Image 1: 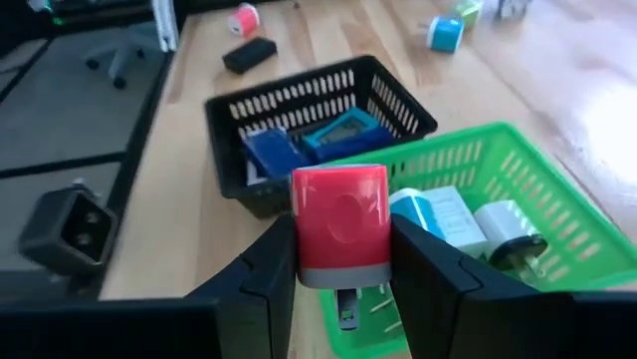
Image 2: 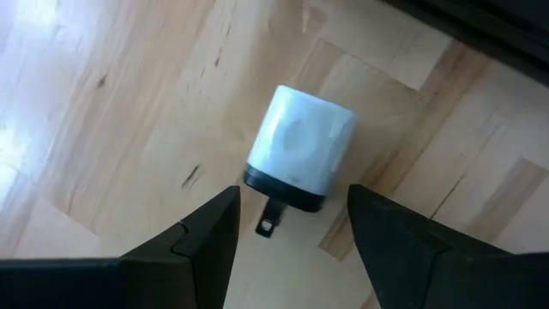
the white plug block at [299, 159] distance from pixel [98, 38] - 108 mm
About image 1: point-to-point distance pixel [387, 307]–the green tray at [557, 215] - 111 mm
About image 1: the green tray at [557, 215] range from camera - 184 mm
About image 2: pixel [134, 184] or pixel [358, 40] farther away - Pixel [134, 184]
